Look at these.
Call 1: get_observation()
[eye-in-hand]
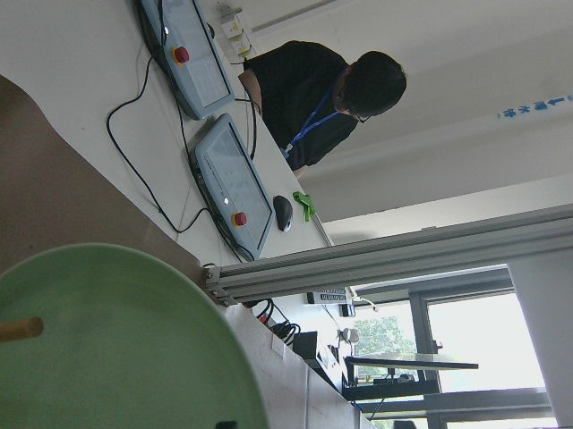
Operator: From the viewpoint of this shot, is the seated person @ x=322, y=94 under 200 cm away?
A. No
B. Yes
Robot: B
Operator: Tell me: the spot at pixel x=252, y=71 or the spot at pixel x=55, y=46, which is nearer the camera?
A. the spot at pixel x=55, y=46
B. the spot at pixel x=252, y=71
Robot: A
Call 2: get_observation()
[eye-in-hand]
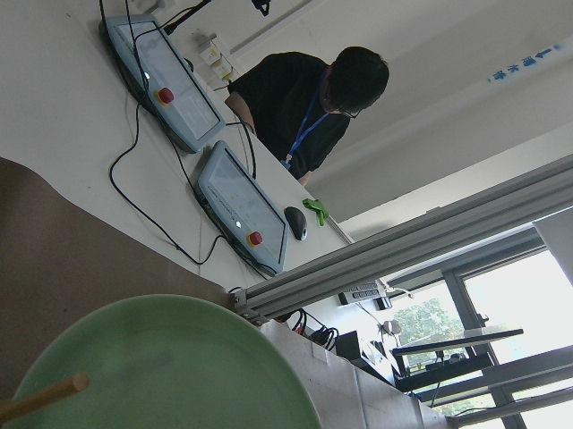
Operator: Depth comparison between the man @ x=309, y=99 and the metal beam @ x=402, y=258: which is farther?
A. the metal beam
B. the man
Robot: B
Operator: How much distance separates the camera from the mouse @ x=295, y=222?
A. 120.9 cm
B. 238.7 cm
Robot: A
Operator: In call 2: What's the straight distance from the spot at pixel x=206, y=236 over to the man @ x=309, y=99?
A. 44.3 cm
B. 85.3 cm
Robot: B
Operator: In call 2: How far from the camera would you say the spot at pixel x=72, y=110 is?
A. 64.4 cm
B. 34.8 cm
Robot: A
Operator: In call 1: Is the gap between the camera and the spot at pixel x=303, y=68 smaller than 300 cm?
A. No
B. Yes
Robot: B
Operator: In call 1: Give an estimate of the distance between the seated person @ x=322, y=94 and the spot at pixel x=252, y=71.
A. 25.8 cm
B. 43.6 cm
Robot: A
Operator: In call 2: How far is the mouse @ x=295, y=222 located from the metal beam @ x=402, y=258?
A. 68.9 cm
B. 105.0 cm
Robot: A
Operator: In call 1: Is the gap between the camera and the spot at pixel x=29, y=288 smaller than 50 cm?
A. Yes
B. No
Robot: A
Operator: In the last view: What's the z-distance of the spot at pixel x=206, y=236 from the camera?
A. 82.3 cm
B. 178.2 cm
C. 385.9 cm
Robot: A
